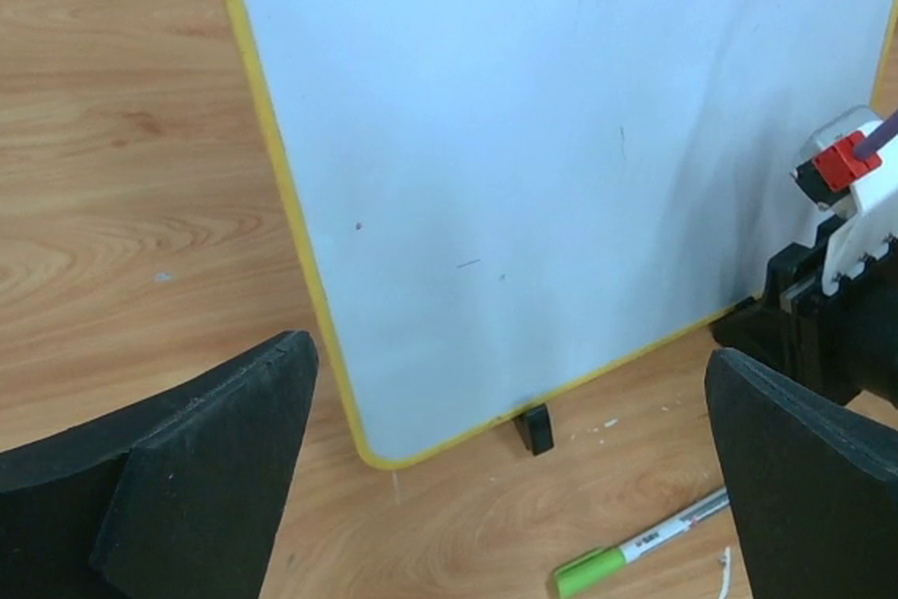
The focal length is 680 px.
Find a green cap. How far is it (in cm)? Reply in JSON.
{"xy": [603, 562], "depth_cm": 36.4}
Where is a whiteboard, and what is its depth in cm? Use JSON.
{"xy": [555, 62], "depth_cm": 27.7}
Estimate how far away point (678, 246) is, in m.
0.37
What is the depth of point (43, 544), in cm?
6.4
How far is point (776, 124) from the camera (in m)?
0.36
